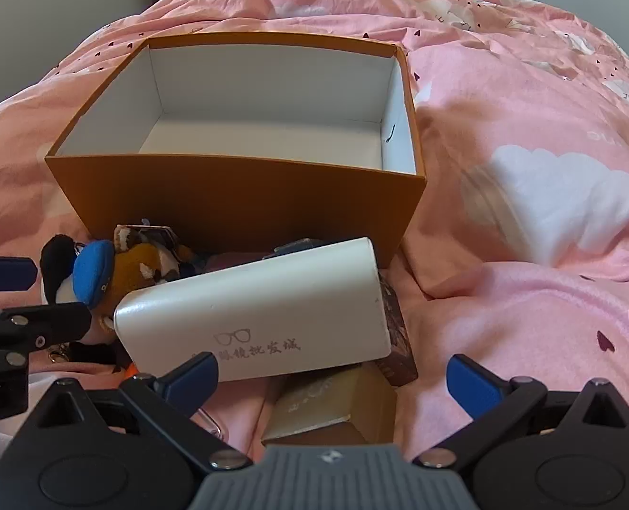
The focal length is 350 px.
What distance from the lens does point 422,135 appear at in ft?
1.186

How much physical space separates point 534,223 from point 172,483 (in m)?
0.288

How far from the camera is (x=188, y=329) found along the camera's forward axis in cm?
18.5

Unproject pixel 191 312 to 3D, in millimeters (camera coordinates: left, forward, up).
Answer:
(67, 183, -31)

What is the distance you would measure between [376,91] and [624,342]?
1.201ft

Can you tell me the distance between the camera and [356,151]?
0.397 m

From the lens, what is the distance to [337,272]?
171 millimetres

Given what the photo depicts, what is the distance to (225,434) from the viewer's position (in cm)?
20.6

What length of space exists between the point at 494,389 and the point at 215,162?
0.671 feet

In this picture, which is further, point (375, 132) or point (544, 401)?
point (375, 132)

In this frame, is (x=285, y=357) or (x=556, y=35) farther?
(x=556, y=35)

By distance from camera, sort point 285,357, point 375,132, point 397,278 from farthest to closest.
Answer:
point 375,132 → point 397,278 → point 285,357

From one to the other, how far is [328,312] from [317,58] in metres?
0.312

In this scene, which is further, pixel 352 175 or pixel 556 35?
pixel 556 35

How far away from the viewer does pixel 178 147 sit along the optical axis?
39.4 centimetres

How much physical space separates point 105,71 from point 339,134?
0.361m

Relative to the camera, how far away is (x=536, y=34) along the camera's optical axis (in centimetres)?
71.7

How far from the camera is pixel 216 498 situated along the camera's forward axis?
0.136 ft

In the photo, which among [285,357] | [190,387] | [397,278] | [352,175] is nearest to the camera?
[190,387]

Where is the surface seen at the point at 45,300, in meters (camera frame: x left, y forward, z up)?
(0.204, 0.210, -0.031)

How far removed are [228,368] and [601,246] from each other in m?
0.292

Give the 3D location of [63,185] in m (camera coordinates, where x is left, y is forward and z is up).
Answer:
(0.212, 0.242, 0.061)

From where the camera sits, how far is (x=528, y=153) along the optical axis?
25.9cm
